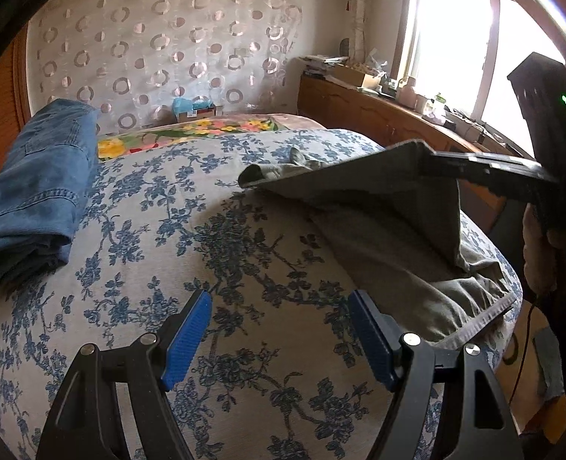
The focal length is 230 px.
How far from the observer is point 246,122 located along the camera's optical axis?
3.753ft

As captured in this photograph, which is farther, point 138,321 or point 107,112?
point 107,112

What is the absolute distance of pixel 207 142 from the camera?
12.88 inches

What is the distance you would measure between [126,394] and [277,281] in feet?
0.442

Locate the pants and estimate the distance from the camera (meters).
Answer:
(379, 224), 0.208 meters

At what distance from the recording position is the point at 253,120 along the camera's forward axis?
3.876 feet

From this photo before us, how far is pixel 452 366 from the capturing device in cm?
5.4

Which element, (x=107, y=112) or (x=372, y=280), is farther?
(x=107, y=112)

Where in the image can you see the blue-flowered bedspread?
(196, 224)

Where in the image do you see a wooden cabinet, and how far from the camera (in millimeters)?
(379, 111), 1283 millimeters

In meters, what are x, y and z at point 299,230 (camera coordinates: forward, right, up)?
(0.210, 0.015, 0.000)

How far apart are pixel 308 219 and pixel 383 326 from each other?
0.505 feet

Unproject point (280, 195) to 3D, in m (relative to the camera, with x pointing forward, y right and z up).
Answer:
(0.245, -0.002, 0.037)

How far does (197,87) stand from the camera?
4.819 ft

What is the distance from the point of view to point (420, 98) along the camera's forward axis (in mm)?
1174

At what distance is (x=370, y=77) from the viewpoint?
1355 millimetres

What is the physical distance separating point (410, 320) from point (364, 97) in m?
1.625

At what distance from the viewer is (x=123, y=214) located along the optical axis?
19.7 centimetres

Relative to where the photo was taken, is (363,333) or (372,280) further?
(372,280)

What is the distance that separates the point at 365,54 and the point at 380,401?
7.229 ft
